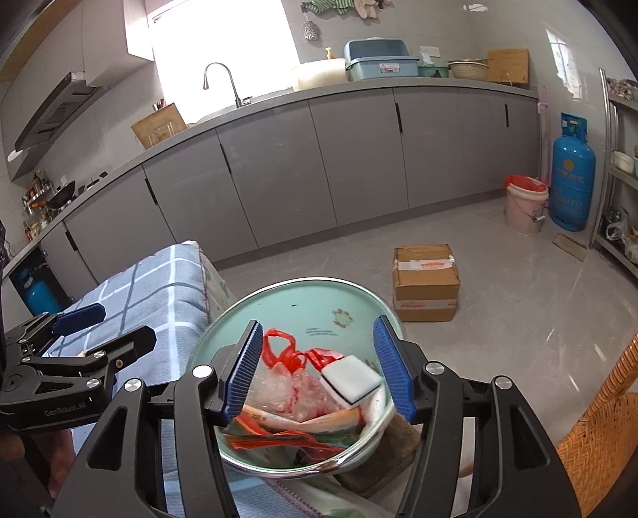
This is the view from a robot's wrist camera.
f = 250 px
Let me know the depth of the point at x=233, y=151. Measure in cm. 98.1
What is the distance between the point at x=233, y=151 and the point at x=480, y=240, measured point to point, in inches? 48.2
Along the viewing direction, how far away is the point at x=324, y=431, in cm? 20.9
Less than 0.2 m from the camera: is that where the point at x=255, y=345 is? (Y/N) Y.
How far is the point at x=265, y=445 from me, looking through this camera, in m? 0.172
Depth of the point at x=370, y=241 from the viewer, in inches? 48.2
